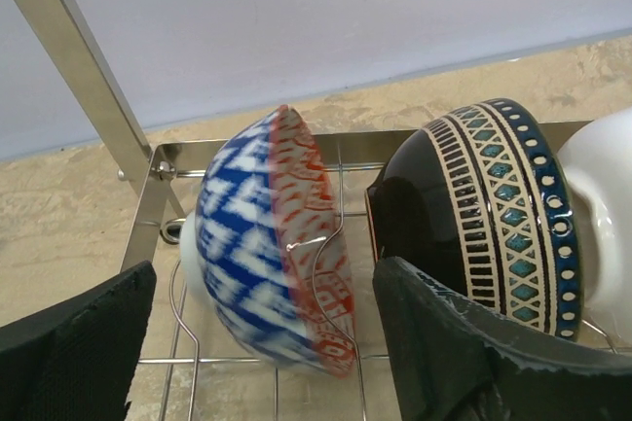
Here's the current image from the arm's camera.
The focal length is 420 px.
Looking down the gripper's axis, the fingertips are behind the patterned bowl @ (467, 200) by 8 mm.
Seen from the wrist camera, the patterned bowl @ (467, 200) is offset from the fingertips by 64 mm right.
